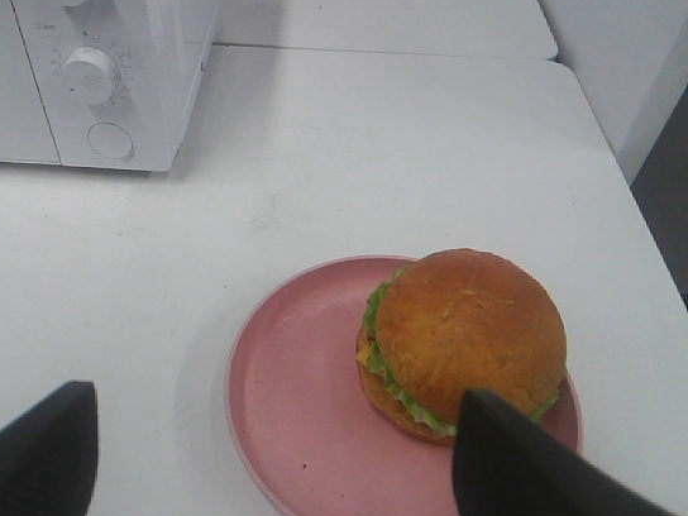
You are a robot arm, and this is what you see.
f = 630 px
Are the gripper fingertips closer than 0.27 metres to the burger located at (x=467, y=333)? Yes
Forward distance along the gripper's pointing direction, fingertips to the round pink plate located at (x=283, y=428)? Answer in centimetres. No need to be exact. 22
